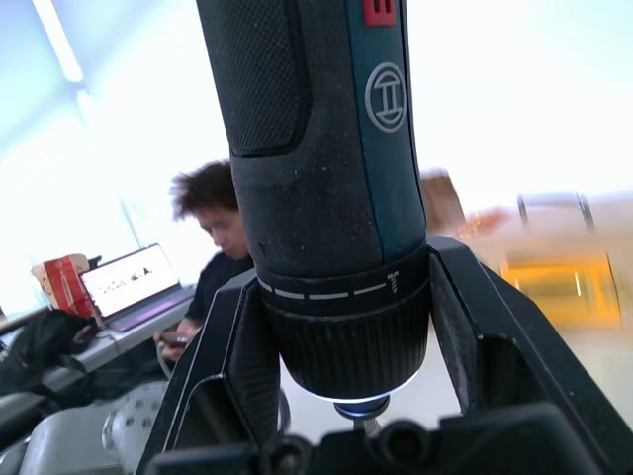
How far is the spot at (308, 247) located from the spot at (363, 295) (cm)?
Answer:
1.3 cm
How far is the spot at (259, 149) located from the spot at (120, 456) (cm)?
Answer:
25.7 cm
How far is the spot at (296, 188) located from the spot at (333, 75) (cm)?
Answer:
1.9 cm
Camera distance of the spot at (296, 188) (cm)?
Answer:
6.5 cm
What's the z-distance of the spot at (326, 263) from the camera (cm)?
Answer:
6.8 cm
